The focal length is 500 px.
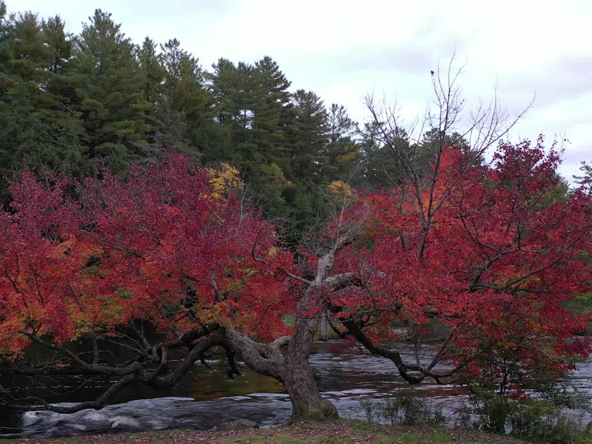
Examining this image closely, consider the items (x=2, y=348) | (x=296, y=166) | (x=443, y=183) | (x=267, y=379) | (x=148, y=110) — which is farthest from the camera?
(x=296, y=166)

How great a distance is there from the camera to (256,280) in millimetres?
14501

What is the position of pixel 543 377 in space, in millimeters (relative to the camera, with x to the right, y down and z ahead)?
(6097, 3828, 12583)

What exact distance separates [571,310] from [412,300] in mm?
4814

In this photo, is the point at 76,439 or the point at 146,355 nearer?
the point at 76,439

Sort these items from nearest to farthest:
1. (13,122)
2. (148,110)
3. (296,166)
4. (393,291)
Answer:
(393,291) < (13,122) < (148,110) < (296,166)

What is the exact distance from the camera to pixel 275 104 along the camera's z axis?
58.1 metres

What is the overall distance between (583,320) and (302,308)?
7.08 metres

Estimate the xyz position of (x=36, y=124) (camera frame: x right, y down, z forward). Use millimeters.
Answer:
(-16965, -6394, 32572)

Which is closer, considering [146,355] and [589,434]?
[589,434]

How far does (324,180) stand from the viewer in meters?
55.4

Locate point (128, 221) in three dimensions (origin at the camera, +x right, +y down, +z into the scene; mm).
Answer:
(-5324, -13, 15940)

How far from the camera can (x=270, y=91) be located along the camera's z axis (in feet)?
192

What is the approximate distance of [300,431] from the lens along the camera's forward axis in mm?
11323

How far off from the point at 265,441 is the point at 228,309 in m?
3.75

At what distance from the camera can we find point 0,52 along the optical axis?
33903mm

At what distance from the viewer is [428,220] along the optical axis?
1260 cm

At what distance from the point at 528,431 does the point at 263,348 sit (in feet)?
22.8

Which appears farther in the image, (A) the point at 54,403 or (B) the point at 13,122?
(B) the point at 13,122

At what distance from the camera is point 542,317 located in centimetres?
1246

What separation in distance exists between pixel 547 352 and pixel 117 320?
38.6 ft

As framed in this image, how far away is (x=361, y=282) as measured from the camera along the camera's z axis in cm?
1348

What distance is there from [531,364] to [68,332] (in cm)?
1199
